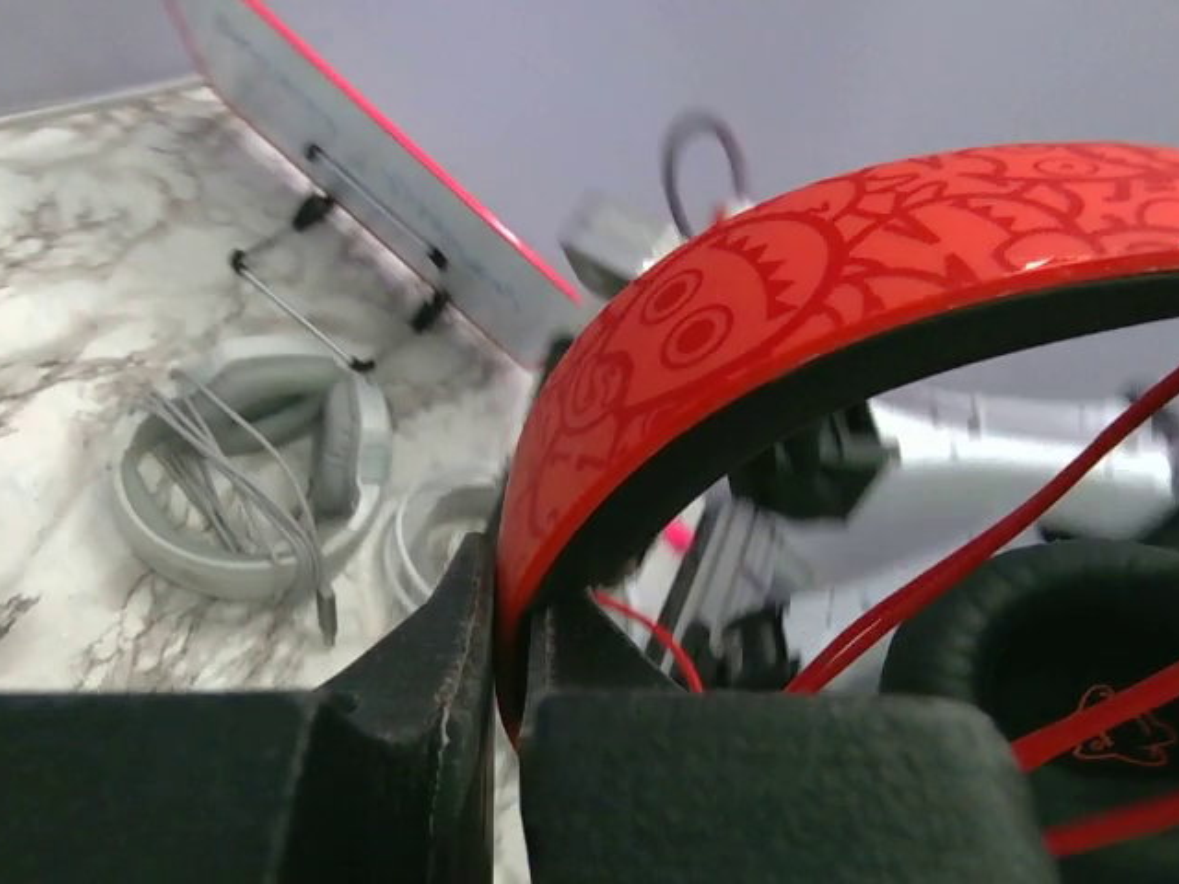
What is the camera-relative position of the black ear cup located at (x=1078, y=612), in inches, with the axes x right, y down, z forward?
Answer: (4.7, 1.5, 7.2)
Taking the camera as the origin, where is the light grey headphones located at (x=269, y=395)? Express it as x, y, z in inches along x right, y down, z forward.
Answer: (-8.2, -1.6, 22.2)
